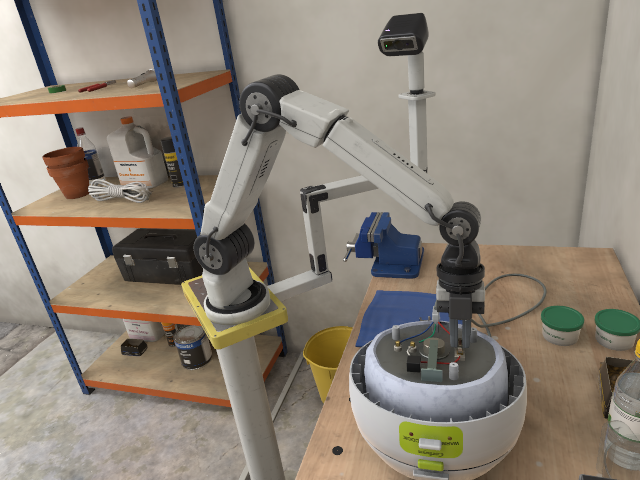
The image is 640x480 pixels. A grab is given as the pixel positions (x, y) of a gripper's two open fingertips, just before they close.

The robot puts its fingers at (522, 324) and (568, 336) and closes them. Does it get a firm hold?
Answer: No

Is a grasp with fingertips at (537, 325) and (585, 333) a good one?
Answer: Yes

